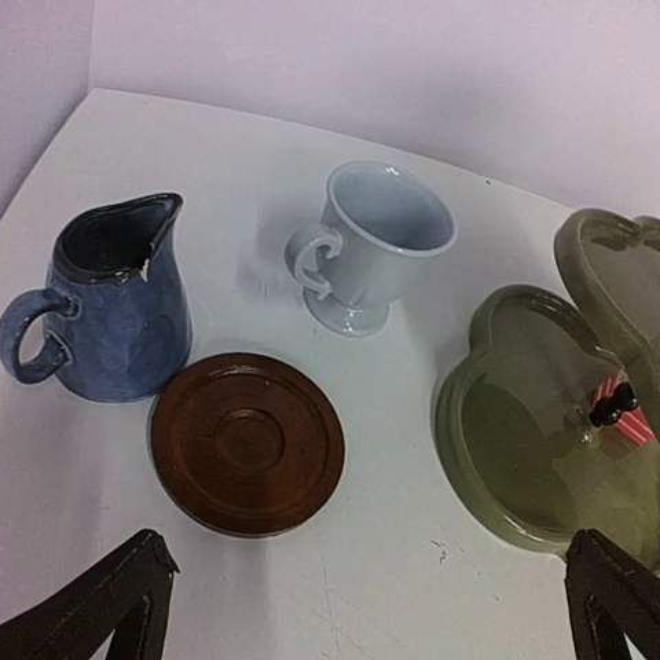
> Which side of the dark blue mug at (110,310) needs a block so the pale mug at (374,248) can't slide sideways into it, right or left, from the camera's view?
right
> Dragging a cursor across the photo from the left edge to the right edge, which would it pass first, the dark blue mug at (110,310) or the pale mug at (374,248)?
the dark blue mug
